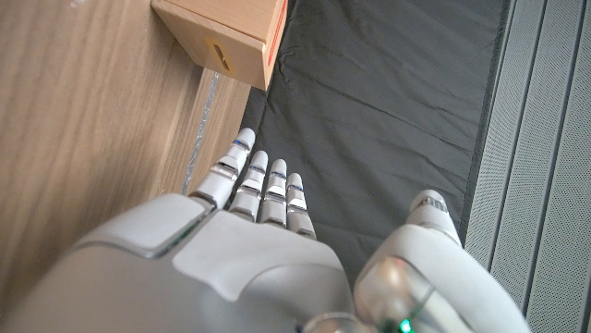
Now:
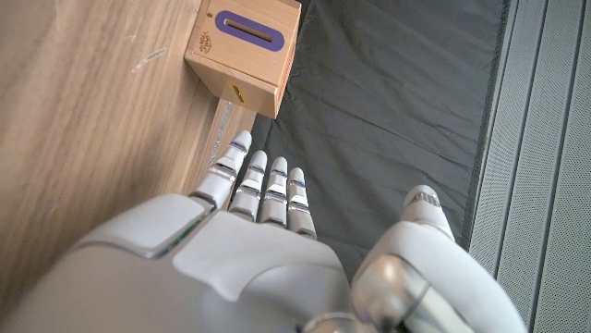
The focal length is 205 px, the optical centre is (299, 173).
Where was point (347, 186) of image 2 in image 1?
[345, 171]
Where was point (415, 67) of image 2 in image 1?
[415, 45]
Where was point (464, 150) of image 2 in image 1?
[465, 133]
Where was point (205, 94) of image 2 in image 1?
[184, 61]
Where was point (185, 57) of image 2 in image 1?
[152, 5]
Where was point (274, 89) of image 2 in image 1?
[262, 45]
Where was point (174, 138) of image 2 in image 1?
[145, 107]
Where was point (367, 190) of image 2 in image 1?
[366, 175]
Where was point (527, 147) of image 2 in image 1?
[526, 131]
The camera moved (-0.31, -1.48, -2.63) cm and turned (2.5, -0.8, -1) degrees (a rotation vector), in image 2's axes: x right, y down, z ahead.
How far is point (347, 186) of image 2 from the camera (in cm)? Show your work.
In image 1: (345, 171)
Lens distortion: small
With the camera's turn undone = (345, 171) rotated by (-2.5, 0.8, 1) degrees = (348, 181)
Disparity in y = 181 - 186 = -5 px, too small to triangulate
Depth by eye ≈ 68.1 cm
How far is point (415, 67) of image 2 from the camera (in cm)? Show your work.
In image 1: (415, 45)
Lens distortion: small, but non-square pixels can throw off triangulation
Depth by eye ≈ 76.7 cm
